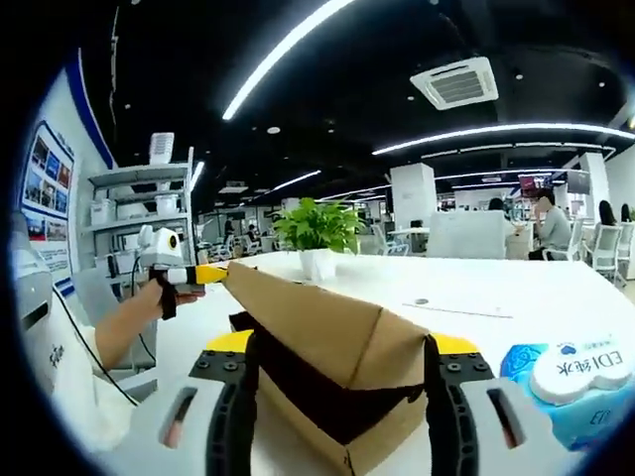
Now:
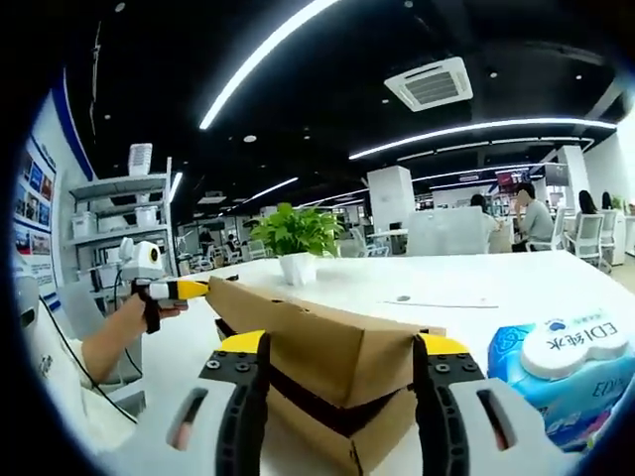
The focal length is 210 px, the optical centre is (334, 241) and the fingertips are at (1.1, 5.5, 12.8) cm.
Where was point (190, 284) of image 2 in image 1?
[208, 269]
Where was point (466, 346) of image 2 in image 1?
[477, 346]
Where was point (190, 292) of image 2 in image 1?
[209, 276]
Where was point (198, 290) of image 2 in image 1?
[217, 275]
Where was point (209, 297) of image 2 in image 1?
[227, 282]
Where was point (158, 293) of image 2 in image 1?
[176, 277]
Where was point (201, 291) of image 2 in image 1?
[220, 276]
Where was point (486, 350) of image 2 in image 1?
[499, 366]
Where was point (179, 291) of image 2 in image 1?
[197, 275]
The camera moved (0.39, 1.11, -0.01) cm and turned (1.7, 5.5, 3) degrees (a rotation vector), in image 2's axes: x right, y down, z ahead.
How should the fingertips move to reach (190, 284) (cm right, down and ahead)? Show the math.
In image 1: (208, 269)
Lens distortion: too large to triangulate
Depth by eye ≈ 23.1 cm
Right of the camera ≈ -19.6 cm
Down from the camera ≈ 5.8 cm
From the fingertips = (right, down, depth) - fingertips = (-19.6, 5.8, 23.1) - (1.1, 5.5, 12.8) = (-20.7, 0.3, 10.3) cm
Is that point where the fingertips would close? no
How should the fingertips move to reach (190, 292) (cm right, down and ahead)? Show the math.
In image 1: (209, 276)
Lens distortion: too large to triangulate
Depth by eye ≈ 23.0 cm
Right of the camera ≈ -19.5 cm
Down from the camera ≈ 6.8 cm
From the fingertips = (right, down, depth) - fingertips = (-19.5, 6.8, 23.0) - (1.1, 5.5, 12.8) = (-20.6, 1.3, 10.2) cm
Is that point where the fingertips would close? no
